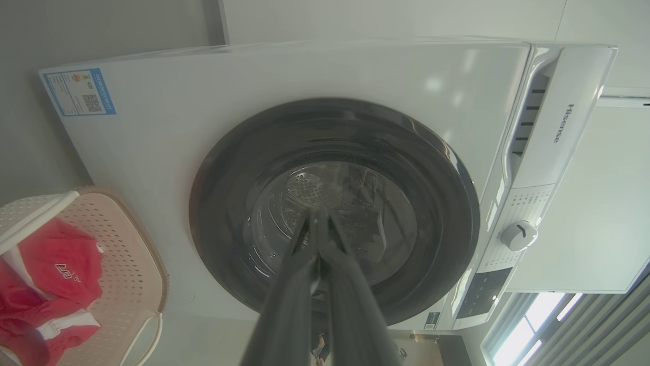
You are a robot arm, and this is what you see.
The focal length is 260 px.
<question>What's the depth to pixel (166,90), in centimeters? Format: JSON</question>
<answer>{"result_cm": 37.6}</answer>
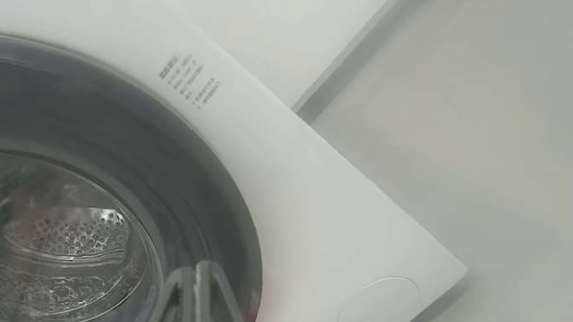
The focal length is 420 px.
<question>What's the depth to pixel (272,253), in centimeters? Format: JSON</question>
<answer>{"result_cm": 41.1}</answer>
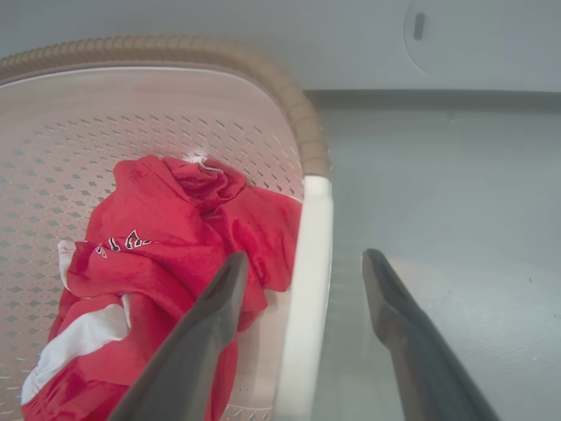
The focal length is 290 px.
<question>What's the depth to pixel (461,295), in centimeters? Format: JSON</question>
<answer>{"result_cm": 17.6}</answer>
